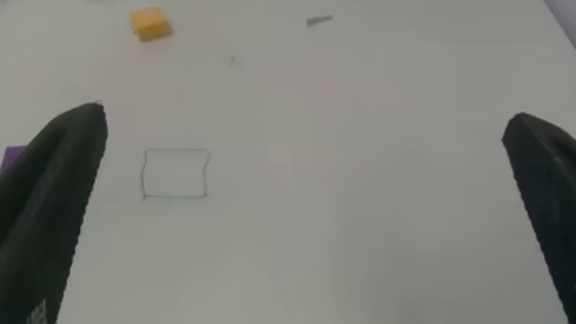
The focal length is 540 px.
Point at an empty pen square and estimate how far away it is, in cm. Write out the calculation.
Pixel: (177, 174)
Endpoints: (141, 173), (204, 173)
Apparent size = 204 - 141 = 63 px
Actual size ≈ 4.8 cm
Distance = focal length · actual size / apparent size = 540 · 4.8 / 63 = 41.1 cm
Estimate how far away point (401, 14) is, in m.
0.552
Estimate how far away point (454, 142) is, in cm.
42.7
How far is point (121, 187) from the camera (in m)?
0.401
